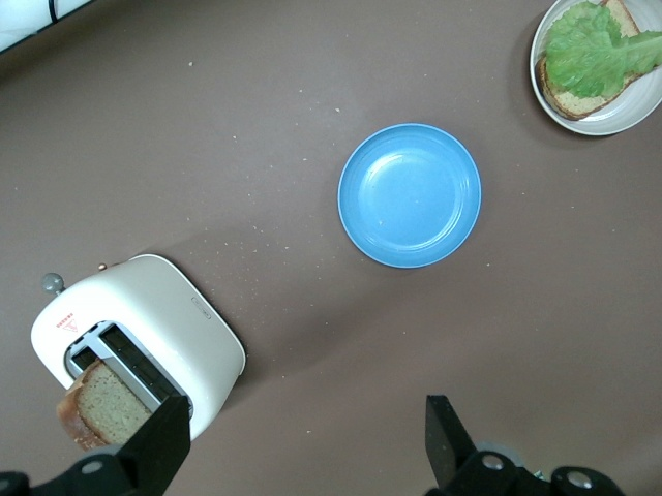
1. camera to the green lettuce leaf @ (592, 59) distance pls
0.514 m.
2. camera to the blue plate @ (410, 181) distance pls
0.562 m.
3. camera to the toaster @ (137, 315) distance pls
0.437 m.
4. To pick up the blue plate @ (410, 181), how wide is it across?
0.196 m.
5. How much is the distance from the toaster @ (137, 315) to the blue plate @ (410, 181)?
0.385 m.
